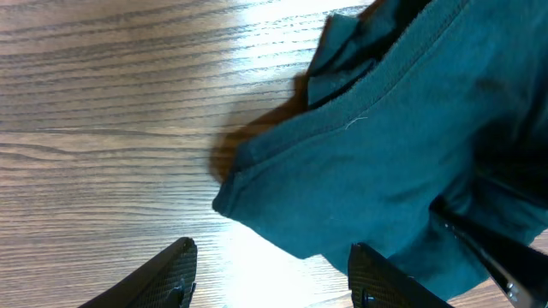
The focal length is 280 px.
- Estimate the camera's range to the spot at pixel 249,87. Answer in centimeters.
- 16.0 centimeters.
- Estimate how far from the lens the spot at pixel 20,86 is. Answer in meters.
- 0.141 meters.
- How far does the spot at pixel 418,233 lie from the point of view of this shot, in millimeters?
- 209 millimeters.
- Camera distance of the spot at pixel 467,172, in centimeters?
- 19.4 centimeters.
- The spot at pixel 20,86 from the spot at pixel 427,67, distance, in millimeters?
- 216 millimeters.
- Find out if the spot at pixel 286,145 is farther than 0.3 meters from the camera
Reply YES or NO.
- NO.
